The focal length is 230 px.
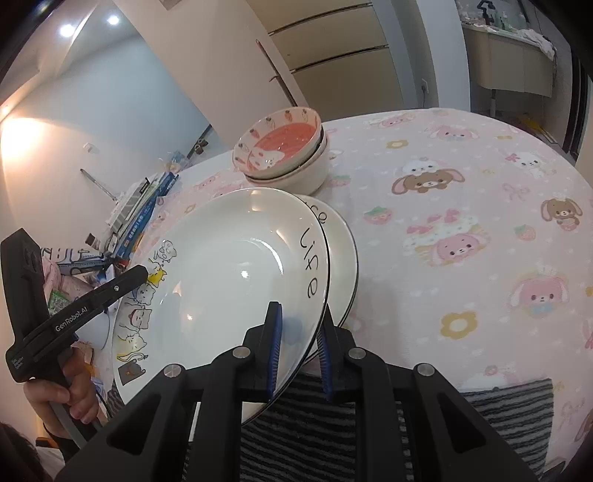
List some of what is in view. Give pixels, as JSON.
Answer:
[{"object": "striped cloth", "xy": [508, 419]}]

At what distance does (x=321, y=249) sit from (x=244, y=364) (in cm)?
7.5

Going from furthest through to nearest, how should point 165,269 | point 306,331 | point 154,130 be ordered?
point 154,130
point 165,269
point 306,331

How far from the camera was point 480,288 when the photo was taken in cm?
15.3

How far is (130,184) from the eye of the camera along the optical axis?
199.1cm

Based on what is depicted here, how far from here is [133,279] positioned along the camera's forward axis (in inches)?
6.75

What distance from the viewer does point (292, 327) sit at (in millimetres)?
119

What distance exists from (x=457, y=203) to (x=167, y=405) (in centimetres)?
28.7

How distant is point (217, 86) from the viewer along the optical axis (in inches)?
52.73

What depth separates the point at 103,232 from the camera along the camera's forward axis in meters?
0.544

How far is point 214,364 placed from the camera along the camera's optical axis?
0.068 metres

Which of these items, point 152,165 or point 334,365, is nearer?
point 334,365

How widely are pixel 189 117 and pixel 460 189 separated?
12.357 feet

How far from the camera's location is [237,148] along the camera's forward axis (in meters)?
0.278

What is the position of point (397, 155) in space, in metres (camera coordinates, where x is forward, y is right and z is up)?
(0.279, 0.142, 0.134)

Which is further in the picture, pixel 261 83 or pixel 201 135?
pixel 201 135

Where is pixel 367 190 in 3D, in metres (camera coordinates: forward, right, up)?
(0.268, 0.088, 0.074)

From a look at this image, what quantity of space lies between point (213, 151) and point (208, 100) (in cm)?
121.1
